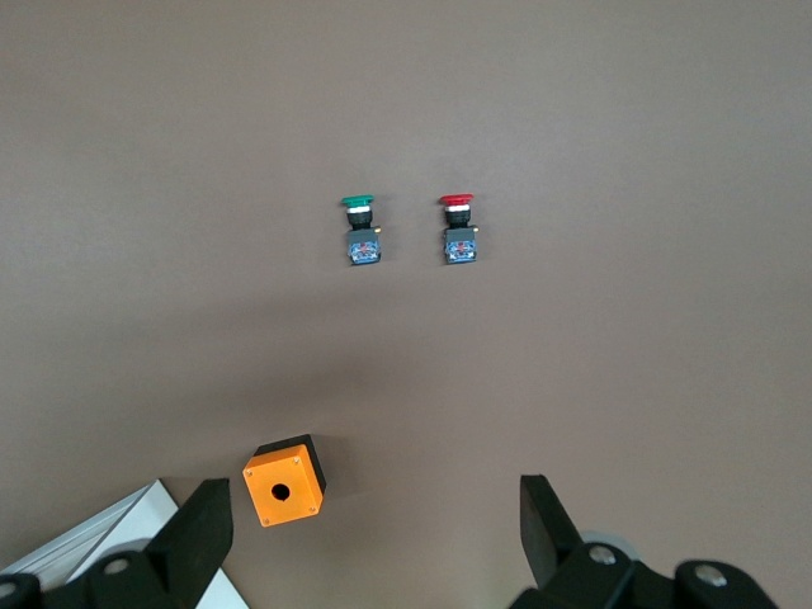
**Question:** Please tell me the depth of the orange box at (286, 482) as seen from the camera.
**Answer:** 58.5 cm.

